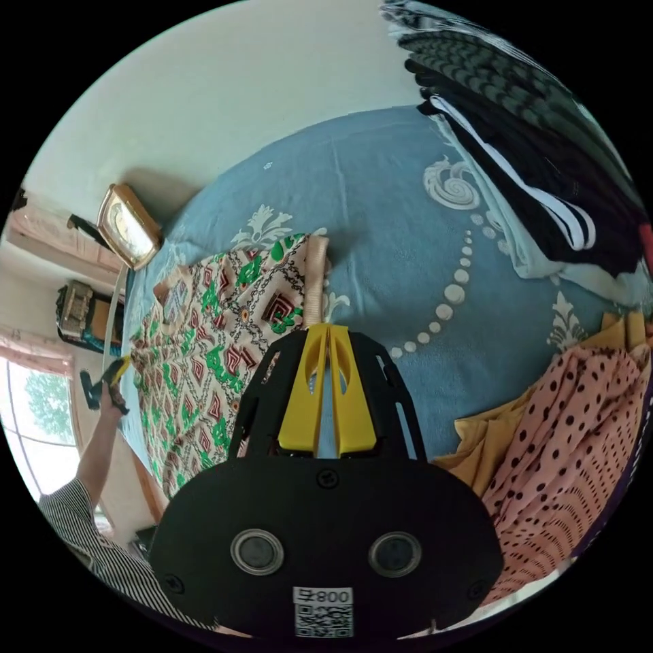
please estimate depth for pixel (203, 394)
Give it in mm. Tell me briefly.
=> I'd say 249 millimeters.
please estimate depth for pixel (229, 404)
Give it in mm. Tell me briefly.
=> I'd say 222 millimeters.
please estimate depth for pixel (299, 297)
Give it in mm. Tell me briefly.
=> I'd say 198 millimeters.
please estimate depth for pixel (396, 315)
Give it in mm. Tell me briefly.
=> I'd say 164 millimeters.
